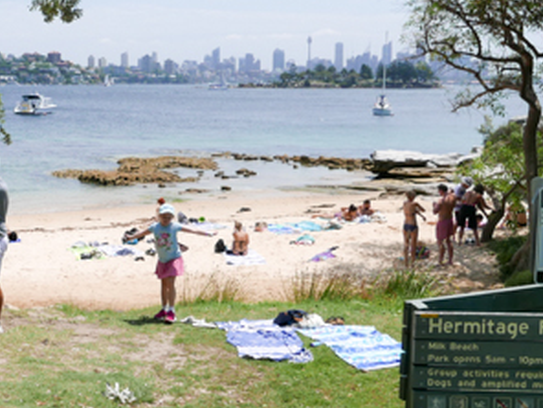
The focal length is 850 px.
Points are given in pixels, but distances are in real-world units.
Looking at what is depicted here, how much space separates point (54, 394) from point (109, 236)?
699 inches

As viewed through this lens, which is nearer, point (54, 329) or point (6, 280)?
point (54, 329)

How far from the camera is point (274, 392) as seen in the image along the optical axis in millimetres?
7449

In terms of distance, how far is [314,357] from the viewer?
335 inches

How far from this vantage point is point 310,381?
7.76 meters

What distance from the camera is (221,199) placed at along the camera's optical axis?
36800 mm

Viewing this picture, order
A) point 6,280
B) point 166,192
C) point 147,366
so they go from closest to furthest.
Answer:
point 147,366, point 6,280, point 166,192

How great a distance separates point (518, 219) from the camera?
22697mm

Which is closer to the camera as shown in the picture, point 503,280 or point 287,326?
point 287,326

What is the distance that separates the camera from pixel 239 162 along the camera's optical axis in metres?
53.8

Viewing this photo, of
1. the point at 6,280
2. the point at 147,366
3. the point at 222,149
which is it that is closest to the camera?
the point at 147,366

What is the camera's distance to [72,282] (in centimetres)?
1661

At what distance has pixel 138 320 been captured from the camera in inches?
397

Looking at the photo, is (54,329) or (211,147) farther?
(211,147)

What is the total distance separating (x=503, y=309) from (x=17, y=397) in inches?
145

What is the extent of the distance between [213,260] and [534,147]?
24.0ft

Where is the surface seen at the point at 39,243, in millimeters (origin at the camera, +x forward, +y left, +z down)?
(22026, 6158, 1055)

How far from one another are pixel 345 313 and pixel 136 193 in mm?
27937

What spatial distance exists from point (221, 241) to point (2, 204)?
1250 centimetres

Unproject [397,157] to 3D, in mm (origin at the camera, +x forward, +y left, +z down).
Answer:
(49827, -7064, -2693)

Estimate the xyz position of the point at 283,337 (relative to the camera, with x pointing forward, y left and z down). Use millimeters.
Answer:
(9114, -110, 1406)

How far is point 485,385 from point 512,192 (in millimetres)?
15747

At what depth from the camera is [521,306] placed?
5.97 m
